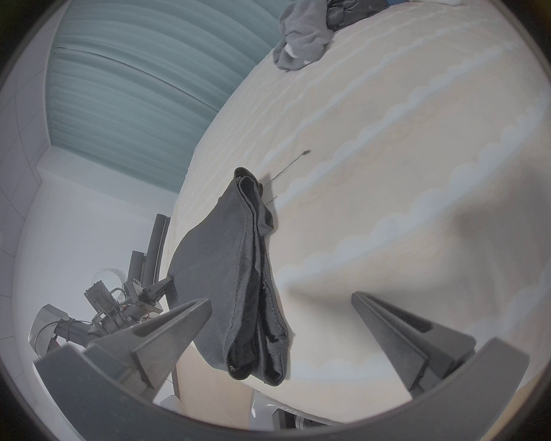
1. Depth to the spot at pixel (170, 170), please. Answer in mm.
1866 millimetres
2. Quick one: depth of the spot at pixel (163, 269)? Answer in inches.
25.7 inches
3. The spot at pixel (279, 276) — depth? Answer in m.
0.131 metres
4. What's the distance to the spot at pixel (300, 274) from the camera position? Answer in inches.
4.6 inches
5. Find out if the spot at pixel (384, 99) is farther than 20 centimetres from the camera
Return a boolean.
False
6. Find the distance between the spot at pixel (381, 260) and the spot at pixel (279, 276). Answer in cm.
8.3 centimetres
